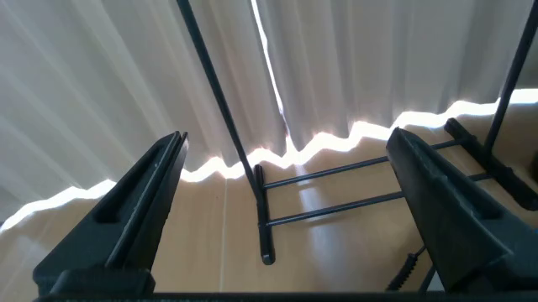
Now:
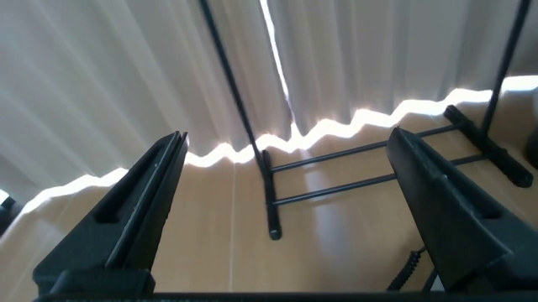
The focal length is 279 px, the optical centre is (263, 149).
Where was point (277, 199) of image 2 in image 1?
[271, 219]
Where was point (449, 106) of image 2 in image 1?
[450, 120]
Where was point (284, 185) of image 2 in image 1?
[278, 204]
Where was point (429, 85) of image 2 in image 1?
[430, 95]
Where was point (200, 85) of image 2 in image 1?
[189, 98]
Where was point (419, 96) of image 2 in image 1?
[419, 107]
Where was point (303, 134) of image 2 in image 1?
[299, 149]
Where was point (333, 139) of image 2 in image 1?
[330, 154]
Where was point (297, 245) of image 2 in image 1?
[291, 271]
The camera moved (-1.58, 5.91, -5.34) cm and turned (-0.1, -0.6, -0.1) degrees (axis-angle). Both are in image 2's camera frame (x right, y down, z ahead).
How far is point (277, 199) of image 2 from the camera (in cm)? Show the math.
Match in image 1: (271, 219)
Lens distortion: small
Corrected for the turn = (271, 219) rotated by (0.1, 0.6, 0.1) degrees = (274, 219)
Parallax in y = 219 - 199 = 20 px
Pixels from centre = 219 - 149 = 70 px
Depth = (focal length * move down - pixels from centre * move ahead) / parallax = (279 * 5.91 - 70 * (-5.34)) / 20 = (1648.89 - (-373.8)) / 20 = 2022.69 / 20 = 101.1 cm
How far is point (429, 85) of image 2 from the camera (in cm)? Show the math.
Match in image 1: (430, 95)
Lens distortion: small
Corrected for the turn = (430, 95) rotated by (0.1, 0.6, 0.1) degrees = (434, 94)
Parallax in y = 94 - 85 = 9 px, too small to triangulate
Estimated depth ≈ 110.2 cm
